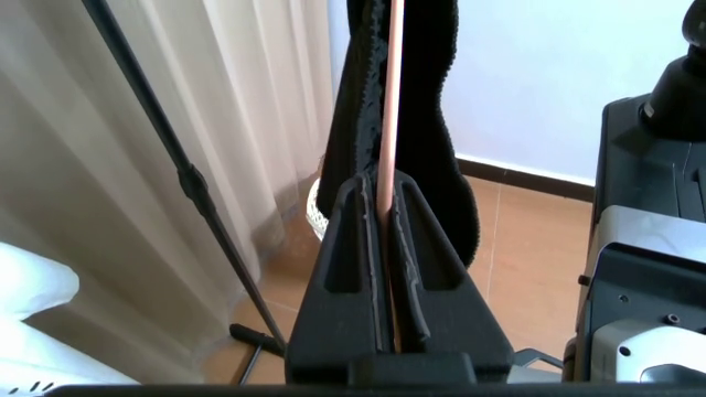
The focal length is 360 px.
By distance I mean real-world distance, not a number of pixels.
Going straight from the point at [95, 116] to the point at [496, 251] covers 1335 mm.
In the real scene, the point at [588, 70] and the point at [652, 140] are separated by 861 mm, point to point.
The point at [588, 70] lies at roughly 1125 mm from the camera.
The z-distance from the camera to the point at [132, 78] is 390 mm.
